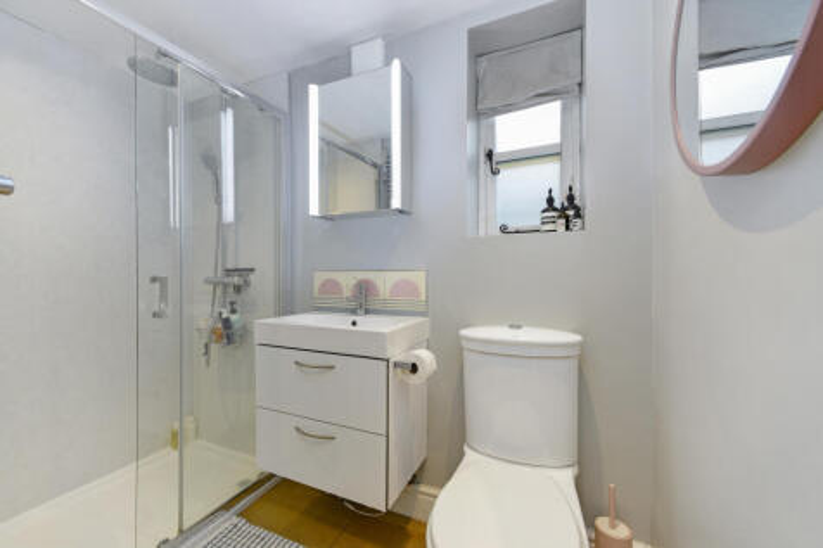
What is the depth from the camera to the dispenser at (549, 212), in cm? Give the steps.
Edges: (550, 187), (550, 231)
True size across the line of sight ≈ 17.0 cm
Apparent size = 231 - 187 = 44 px
Focal length ≈ 320 px
Depth = focal length · true size / apparent size = 320 · 17.0 / 44 = 123.6 cm
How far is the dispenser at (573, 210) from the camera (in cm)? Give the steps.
Edges: (568, 184), (575, 229)
True size across the line of sight ≈ 16.8 cm
Apparent size = √((575 - 568)² + (229 - 184)²) = 46 px
Depth = focal length · true size / apparent size = 320 · 16.8 / 46 = 116.9 cm
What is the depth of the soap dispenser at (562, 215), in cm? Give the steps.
Edges: (563, 202), (561, 231)
True size across the line of sight ≈ 11.1 cm
Apparent size = √((563 - 561)² + (231 - 202)²) = 29 px
Depth = focal length · true size / apparent size = 320 · 11.1 / 29 = 122.5 cm
